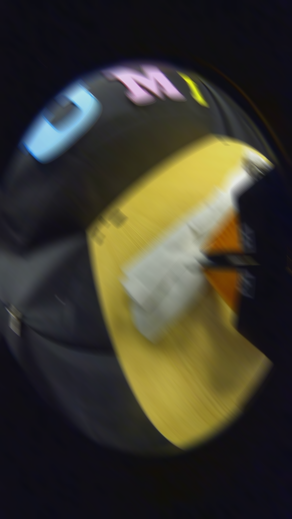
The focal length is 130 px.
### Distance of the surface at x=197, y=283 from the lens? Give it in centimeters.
13.2 cm

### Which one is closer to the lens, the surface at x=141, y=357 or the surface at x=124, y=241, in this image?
The surface at x=141, y=357

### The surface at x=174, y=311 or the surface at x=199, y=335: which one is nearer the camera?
The surface at x=199, y=335

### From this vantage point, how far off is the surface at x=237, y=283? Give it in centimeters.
7.0 cm

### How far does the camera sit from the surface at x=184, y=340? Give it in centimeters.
11.6 cm

